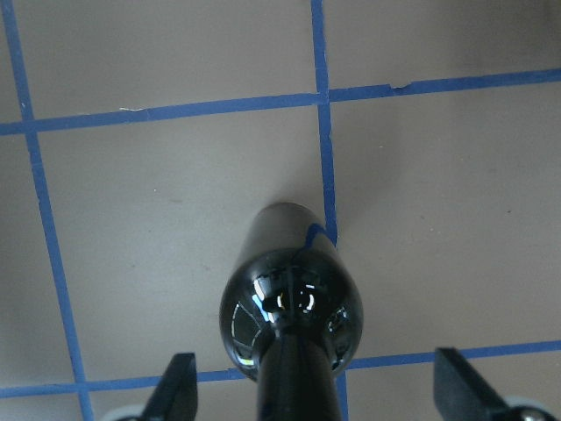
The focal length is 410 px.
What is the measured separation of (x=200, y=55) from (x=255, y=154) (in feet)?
0.29

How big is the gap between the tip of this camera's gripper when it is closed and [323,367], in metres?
0.009

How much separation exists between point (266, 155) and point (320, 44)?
0.10 meters

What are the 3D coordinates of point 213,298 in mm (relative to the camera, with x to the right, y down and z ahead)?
(-64, 81, 360)

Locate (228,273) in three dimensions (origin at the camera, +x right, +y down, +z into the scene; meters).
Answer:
(-0.050, 0.057, 0.356)

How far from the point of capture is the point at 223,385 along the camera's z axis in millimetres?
377

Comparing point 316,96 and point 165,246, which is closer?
point 316,96

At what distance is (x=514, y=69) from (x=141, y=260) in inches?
13.69

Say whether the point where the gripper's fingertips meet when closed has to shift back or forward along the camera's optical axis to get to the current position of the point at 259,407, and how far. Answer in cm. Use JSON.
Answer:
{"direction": "back", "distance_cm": 2.6}

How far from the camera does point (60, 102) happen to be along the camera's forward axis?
1.076 feet

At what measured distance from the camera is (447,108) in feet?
1.08

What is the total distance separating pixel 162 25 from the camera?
317 millimetres

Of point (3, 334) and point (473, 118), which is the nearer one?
point (473, 118)

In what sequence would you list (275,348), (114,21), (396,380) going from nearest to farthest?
(275,348)
(114,21)
(396,380)

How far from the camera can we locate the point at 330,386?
14.3cm

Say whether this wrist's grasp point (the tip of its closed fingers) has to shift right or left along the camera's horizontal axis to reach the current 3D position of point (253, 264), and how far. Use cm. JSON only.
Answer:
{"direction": "left", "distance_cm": 2.6}

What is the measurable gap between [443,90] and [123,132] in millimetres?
263

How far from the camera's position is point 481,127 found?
33.2cm

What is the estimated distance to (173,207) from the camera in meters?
0.34

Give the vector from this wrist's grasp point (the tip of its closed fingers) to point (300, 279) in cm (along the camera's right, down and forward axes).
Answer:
(-0.4, -2.7, 2.9)

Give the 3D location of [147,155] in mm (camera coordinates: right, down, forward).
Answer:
(-114, -43, 336)

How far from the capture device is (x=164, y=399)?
114 mm

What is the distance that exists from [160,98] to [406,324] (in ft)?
0.95

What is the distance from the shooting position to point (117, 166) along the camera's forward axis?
0.34 metres

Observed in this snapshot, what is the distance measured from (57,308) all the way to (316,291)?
0.934ft

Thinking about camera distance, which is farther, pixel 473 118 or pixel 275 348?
pixel 473 118

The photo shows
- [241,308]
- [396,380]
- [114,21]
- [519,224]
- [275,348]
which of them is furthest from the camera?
[396,380]
